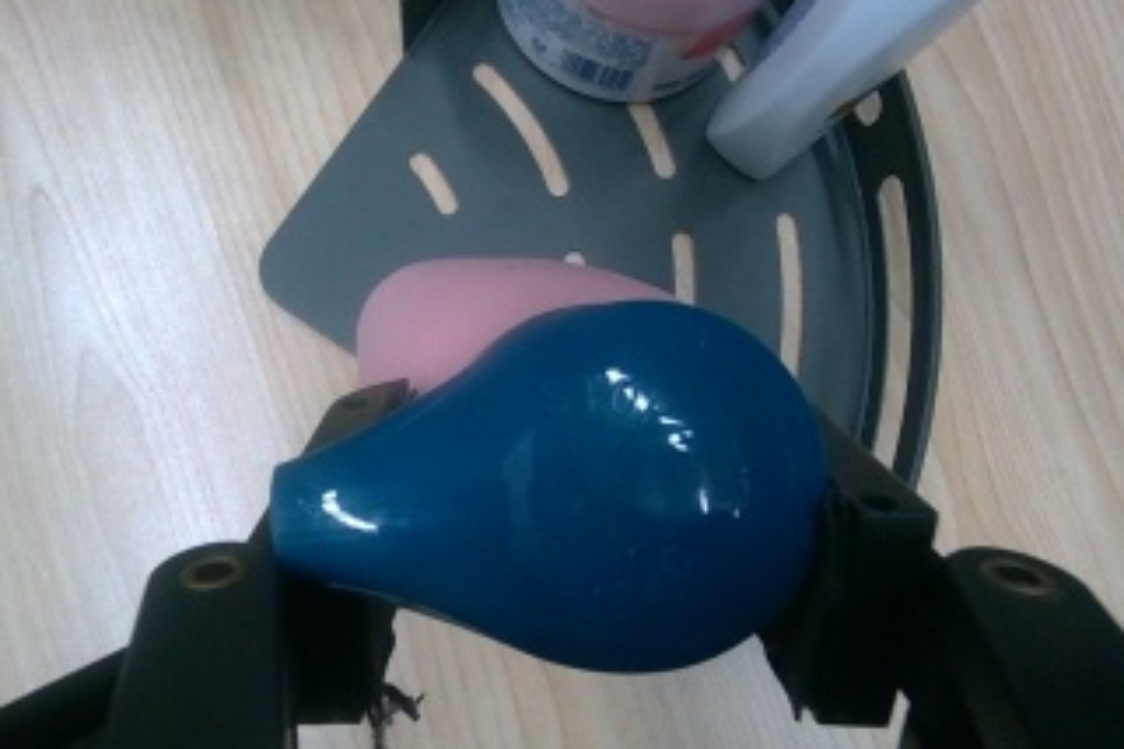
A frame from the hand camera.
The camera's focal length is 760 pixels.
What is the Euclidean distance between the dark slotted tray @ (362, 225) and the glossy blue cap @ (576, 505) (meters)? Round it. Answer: About 0.21 meters, straight-line.
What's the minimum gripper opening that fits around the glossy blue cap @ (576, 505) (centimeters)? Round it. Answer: Something like 4 centimeters.
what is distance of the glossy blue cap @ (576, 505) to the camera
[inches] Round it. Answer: 3 inches or so.
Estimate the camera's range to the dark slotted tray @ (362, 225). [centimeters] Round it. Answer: Maybe 27 centimeters.
